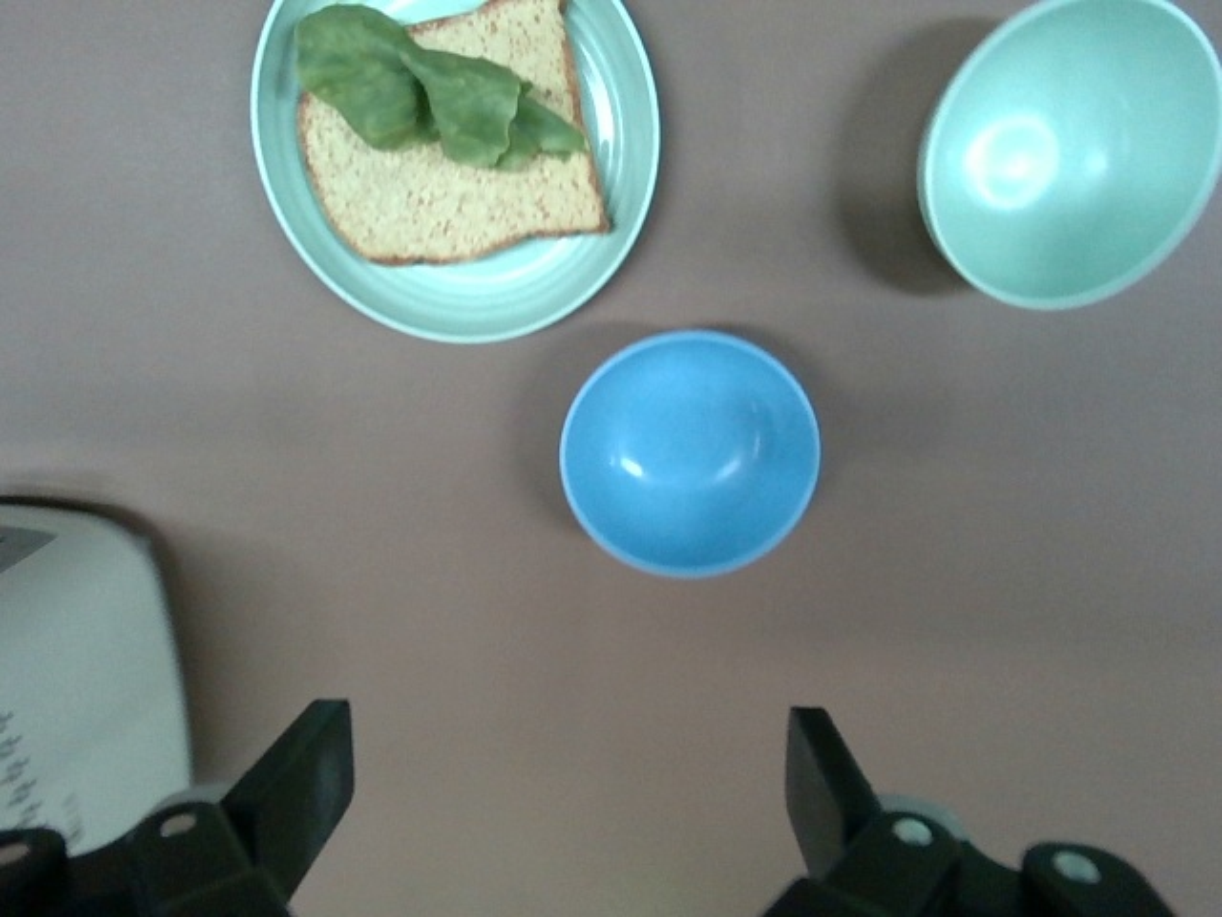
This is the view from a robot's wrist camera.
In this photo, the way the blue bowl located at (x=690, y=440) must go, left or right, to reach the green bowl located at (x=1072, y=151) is right.
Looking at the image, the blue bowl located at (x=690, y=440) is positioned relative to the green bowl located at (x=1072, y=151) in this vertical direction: down.
